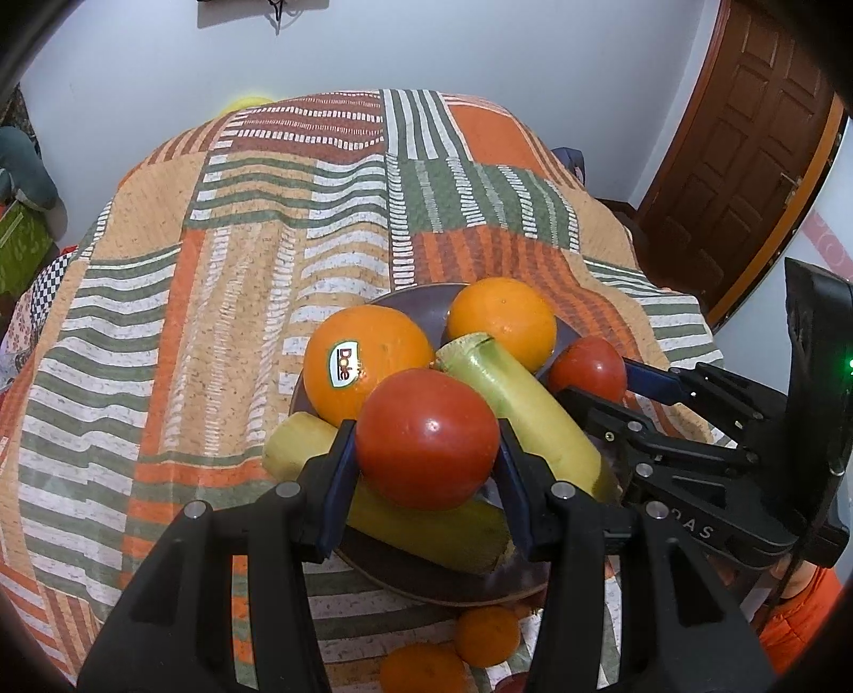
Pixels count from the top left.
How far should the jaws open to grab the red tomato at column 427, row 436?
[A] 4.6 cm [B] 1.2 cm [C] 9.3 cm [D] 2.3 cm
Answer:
[A] 4.6 cm
